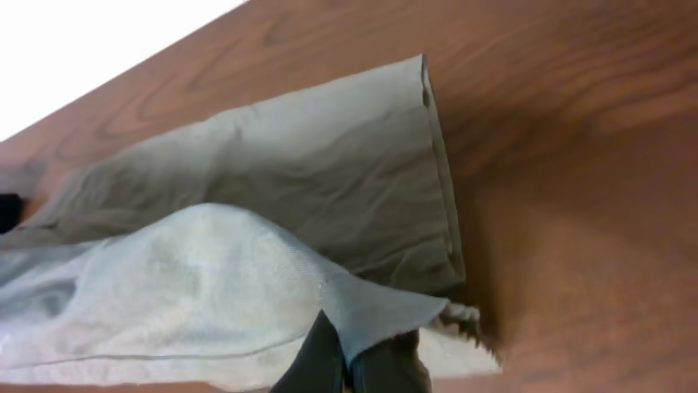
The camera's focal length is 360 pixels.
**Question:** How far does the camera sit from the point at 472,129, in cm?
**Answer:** Looks like 30.8 cm.

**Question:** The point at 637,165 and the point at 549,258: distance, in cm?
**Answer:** It's about 9.0 cm.

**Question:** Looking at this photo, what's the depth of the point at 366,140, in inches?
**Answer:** I'd say 13.8 in.

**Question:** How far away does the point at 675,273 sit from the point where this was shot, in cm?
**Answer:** 22.5 cm.

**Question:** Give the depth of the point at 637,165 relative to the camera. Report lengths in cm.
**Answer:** Somewhere near 25.0 cm.

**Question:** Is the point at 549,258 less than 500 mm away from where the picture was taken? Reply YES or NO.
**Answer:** YES

